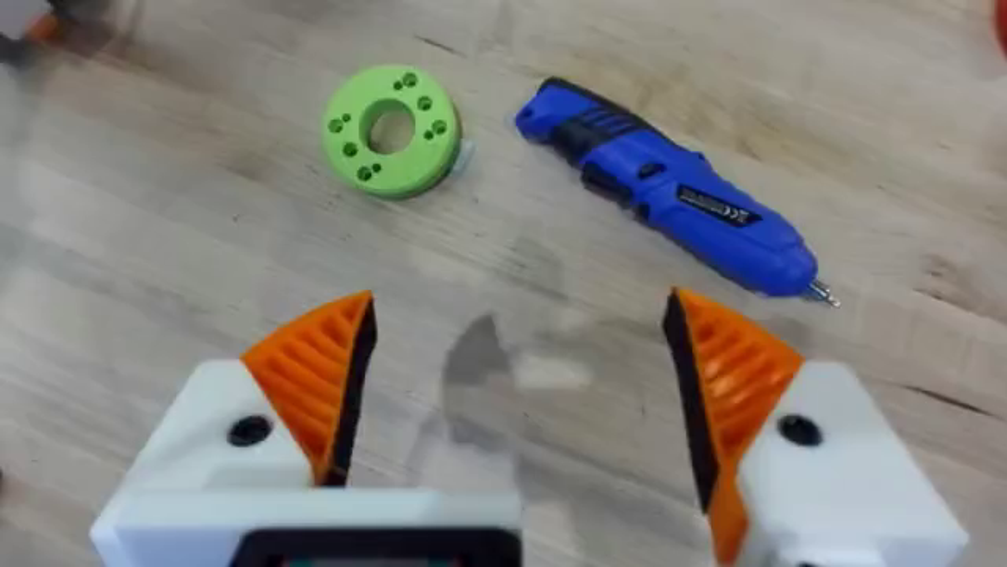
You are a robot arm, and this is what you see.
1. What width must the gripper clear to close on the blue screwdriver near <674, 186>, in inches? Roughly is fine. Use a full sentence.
The real width of the blue screwdriver near <674, 186> is roughly 2in.
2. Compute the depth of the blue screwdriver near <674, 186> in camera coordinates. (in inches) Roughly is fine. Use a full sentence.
The blue screwdriver near <674, 186> appears at a camera distance of 14in.
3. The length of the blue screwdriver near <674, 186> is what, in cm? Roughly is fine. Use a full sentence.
At full length, the blue screwdriver near <674, 186> measures close to 23cm.
